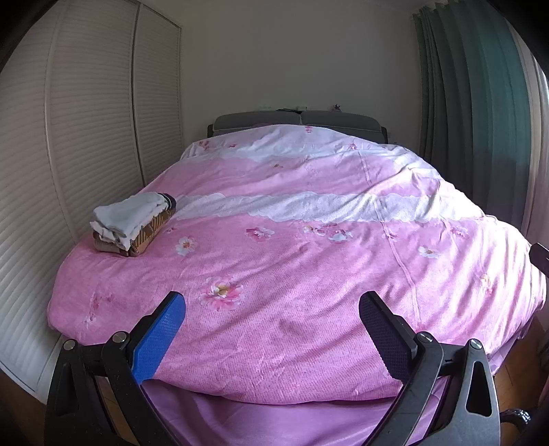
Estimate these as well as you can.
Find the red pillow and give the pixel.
Not in frame.
the depth at the bed at (309, 274)? (in m)
0.38 meters.
Say which is more distant from the camera: the spot at pixel (342, 150) or the spot at pixel (365, 91).
The spot at pixel (365, 91).
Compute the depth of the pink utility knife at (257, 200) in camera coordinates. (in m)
Pink utility knife not found.
